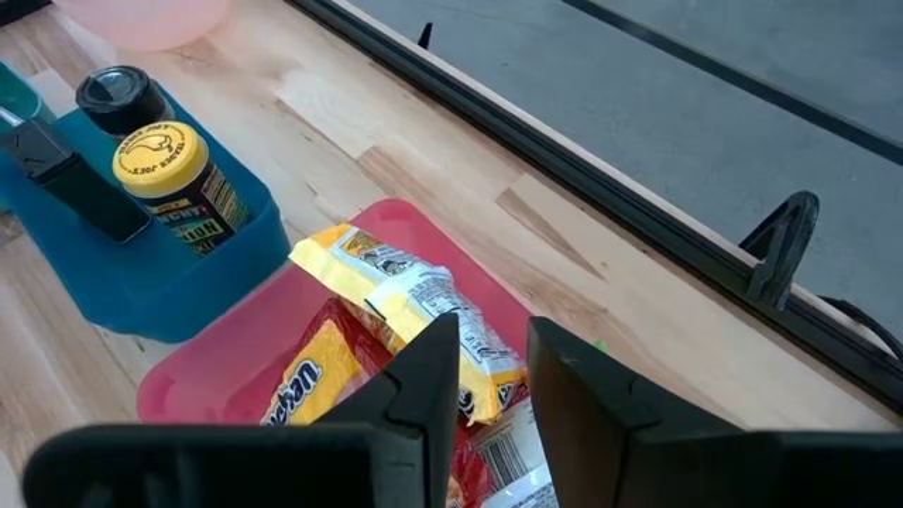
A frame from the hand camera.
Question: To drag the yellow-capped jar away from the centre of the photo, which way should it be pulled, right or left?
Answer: Left

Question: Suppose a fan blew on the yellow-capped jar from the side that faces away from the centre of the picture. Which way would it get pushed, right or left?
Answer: Right

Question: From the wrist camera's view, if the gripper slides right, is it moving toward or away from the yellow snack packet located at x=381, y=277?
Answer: Away from

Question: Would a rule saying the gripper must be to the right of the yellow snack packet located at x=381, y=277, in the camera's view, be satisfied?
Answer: Yes

